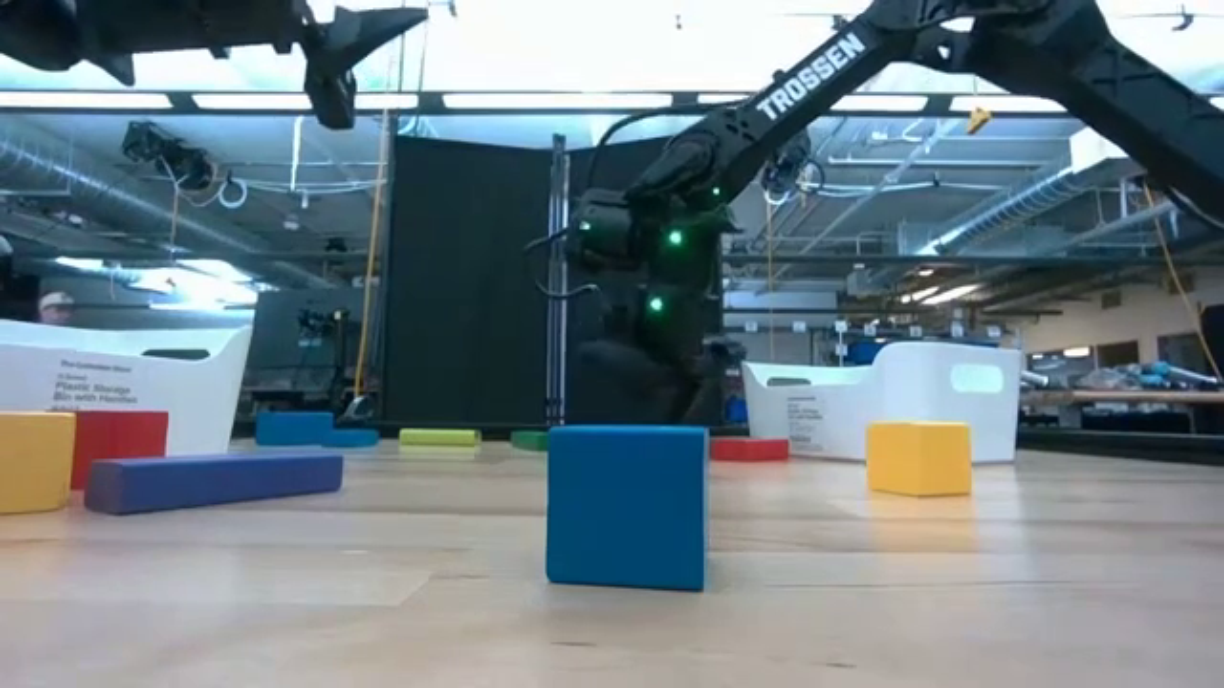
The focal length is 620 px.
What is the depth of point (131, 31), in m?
0.41
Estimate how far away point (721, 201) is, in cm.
55.4
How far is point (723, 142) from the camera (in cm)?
50.7
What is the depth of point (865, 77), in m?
0.51
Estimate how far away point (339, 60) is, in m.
0.45
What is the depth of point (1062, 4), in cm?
42.1
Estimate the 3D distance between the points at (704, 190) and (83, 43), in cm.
43.8
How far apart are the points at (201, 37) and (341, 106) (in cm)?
9.3
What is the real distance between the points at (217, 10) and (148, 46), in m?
0.06
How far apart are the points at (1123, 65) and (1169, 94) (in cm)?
3.3
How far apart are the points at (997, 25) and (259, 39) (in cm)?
51.3
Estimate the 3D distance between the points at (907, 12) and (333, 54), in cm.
42.3
